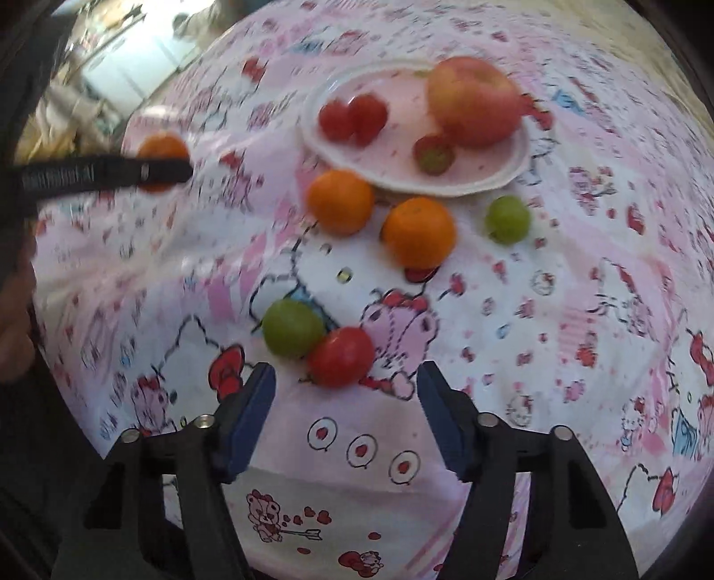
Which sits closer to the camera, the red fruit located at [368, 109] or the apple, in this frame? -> The apple.
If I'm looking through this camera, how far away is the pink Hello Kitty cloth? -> 0.142 metres.
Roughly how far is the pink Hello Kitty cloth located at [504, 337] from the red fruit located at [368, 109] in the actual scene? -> 0.193 metres.
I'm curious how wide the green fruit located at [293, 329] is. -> 0.031 metres.
